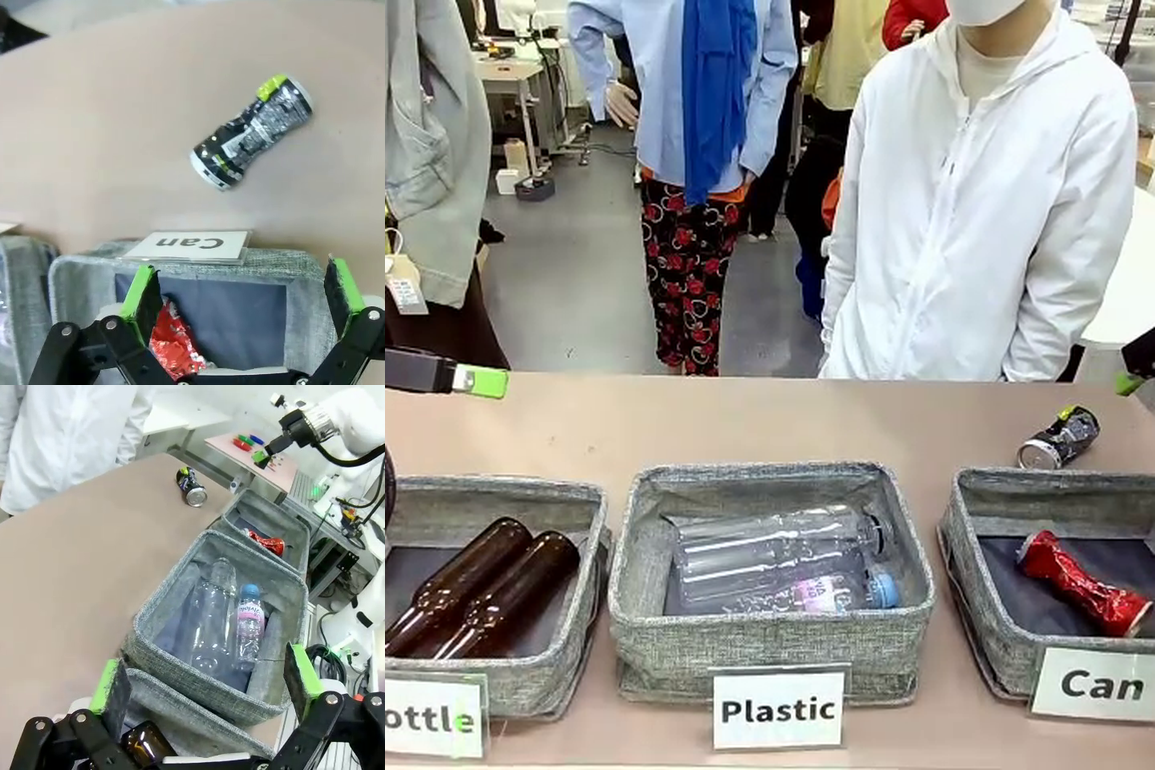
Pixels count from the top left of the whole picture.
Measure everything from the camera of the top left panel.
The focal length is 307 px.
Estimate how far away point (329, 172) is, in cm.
32.2
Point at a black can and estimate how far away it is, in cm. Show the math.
Position in the image: (250, 131)
Endpoints: (202, 177), (302, 87)
Size in the image = sqrt((302 - 202)^2 + (177 - 87)^2) = 135 px
Real size ≈ 13.1 cm
Distance = focal length * real size / size in the image = 307 * 13.1 / 135 = 29.8 cm
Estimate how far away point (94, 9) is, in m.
1.468
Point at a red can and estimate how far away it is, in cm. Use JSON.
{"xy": [168, 343], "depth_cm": 29.9}
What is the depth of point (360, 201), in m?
0.315
